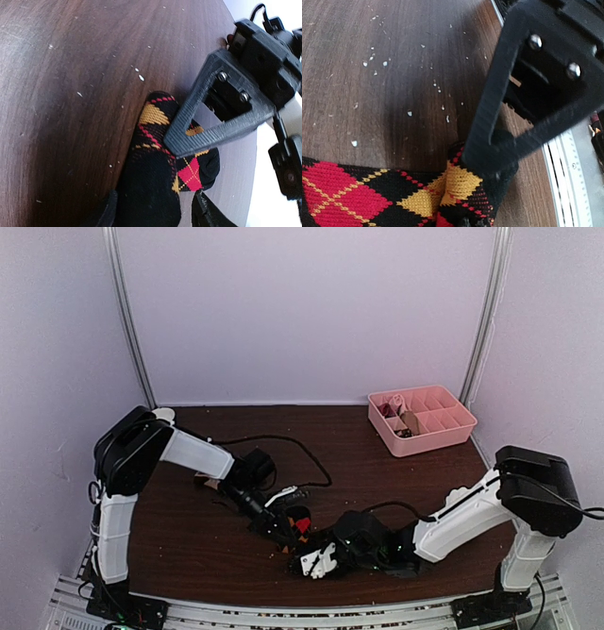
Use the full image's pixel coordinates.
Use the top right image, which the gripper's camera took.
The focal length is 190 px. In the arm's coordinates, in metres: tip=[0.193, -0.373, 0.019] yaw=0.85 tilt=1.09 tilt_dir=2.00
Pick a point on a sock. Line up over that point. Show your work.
Sock: pixel (349, 198)
Going straight down, the gripper lands at: (454, 225)
Offset right in the picture ≈ -0.063 m
Offset up in the picture ≈ 0.007 m
Picture right, in the arm's axes = (cos(yaw), sin(yaw)) = (cos(0.85), sin(0.85)) = (0.660, 0.751)
Picture up, in the arm's axes = (-sin(yaw), cos(yaw)) = (-0.751, 0.660)
Move = offset right × picture right + offset up × picture up = -0.063 × (0.660, 0.751) + 0.007 × (-0.751, 0.660) = (-0.047, -0.043) m
Target = tip + move = (0.193, -0.373) + (-0.047, -0.043) = (0.146, -0.416) m
Distance to move = √((-0.047)² + (-0.043)²) = 0.064 m
Lined up to begin with (within 0.02 m)? 0.064 ≥ 0.02, so no
